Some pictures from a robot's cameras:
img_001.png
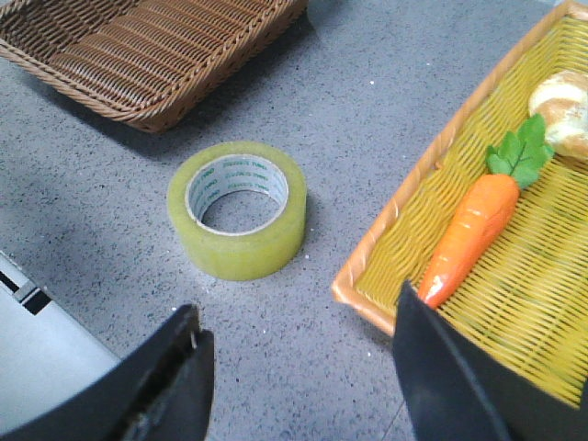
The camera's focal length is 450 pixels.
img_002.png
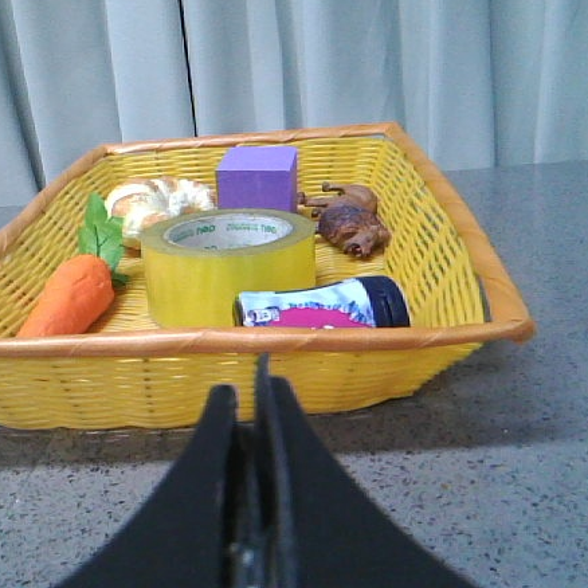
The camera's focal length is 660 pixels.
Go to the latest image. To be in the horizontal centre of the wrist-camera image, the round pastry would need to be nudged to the right.
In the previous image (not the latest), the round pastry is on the right.
